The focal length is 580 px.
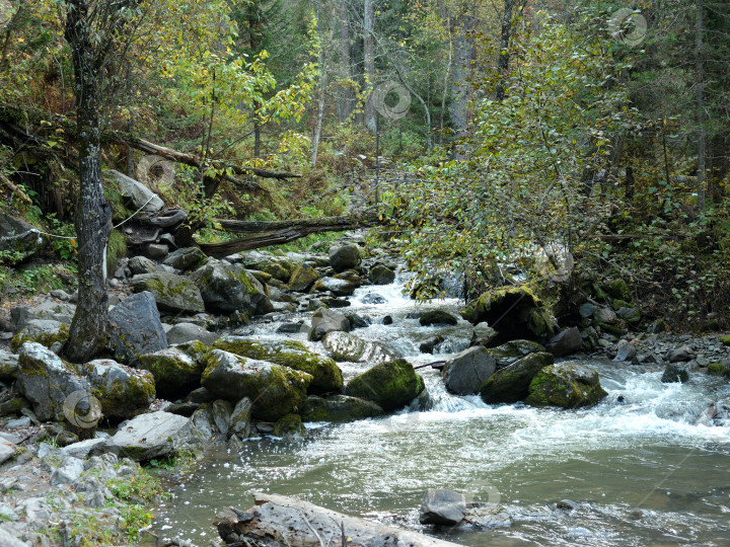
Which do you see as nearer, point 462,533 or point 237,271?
point 462,533

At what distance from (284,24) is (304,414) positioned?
18613mm

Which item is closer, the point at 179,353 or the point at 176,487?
the point at 176,487

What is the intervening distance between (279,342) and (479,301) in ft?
15.2

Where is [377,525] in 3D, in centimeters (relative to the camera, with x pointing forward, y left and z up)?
(465, -10, -201)

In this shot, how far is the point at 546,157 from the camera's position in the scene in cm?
946

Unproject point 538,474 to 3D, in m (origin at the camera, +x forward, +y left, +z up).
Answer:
(6.36, -1.91, -2.21)

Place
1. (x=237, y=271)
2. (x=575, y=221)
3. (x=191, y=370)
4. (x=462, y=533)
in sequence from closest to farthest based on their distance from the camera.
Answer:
(x=462, y=533) < (x=191, y=370) < (x=575, y=221) < (x=237, y=271)

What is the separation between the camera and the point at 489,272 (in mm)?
10895

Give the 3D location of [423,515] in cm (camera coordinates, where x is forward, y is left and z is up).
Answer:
(518, -52, -216)

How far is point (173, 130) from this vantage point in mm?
20083

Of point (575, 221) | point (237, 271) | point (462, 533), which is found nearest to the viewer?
point (462, 533)

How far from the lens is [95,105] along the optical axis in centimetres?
739

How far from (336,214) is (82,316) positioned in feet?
52.5

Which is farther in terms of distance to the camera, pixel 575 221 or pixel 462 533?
pixel 575 221

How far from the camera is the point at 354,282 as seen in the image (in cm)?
1712

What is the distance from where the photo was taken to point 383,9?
35.5 metres

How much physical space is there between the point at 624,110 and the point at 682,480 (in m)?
5.91

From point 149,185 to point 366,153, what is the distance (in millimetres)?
15003

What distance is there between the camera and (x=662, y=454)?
6.93 m

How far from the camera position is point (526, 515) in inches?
211

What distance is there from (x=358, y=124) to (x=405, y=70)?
5.35m

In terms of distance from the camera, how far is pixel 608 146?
10758mm
